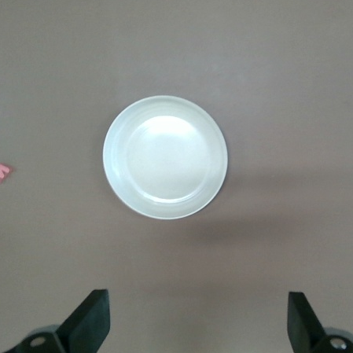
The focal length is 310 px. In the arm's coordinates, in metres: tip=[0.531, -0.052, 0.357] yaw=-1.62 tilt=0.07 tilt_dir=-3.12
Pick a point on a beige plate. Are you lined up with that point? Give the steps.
Beige plate: at (165, 157)
Where the gripper would land: (212, 185)
Offset right in the picture ≈ -0.075 m
Offset up in the picture ≈ 0.047 m
Picture right, in the arm's axes = (cos(yaw), sin(yaw)) = (cos(-1.62), sin(-1.62)) = (-0.049, -0.999)
Picture up, in the arm's axes = (-sin(yaw), cos(yaw)) = (0.999, -0.049)
Move = offset right × picture right + offset up × picture up = -0.075 × (-0.049, -0.999) + 0.047 × (0.999, -0.049) = (0.051, 0.073) m
New position = tip + move = (0.531, -0.052) + (0.051, 0.073) = (0.582, 0.021) m
Length of the move = √(0.051² + 0.073²) = 0.089 m
Lined up (within 0.02 m)? 0.089 ≥ 0.02, so no
